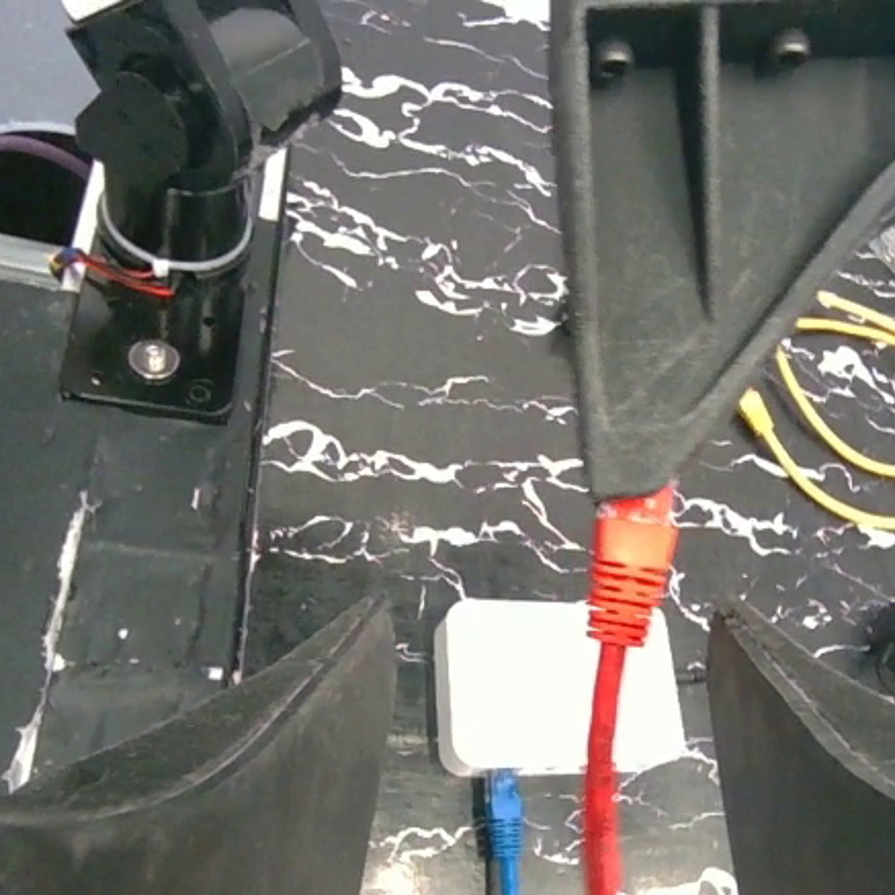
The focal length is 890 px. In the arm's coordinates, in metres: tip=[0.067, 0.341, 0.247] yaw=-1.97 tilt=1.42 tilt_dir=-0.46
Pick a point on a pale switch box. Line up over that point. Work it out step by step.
Pale switch box: at (506, 697)
Spot straight below the gripper: (306, 837)
Gap right in the image ~ 0.069 m
Gap up in the image ~ 0.054 m
Image right, in the arm's axes = (cos(yaw), sin(yaw)) = (cos(-1.97), sin(-1.97)) = (-0.389, -0.921)
Image up, in the arm's axes = (-sin(yaw), cos(yaw)) = (0.921, -0.389)
Move = gap right * image right + gap up * image up = 0.069 * (-0.389, -0.921) + 0.054 * (0.921, -0.389) = (0.023, -0.085) m
Target = tip + move = (0.067, 0.341) + (0.023, -0.085) = (0.090, 0.256) m
Length of the move = sqrt(0.023**2 + (-0.085)**2) = 0.088 m
Lined up before moving (within 0.02 m)? 0.088 >= 0.02, so no
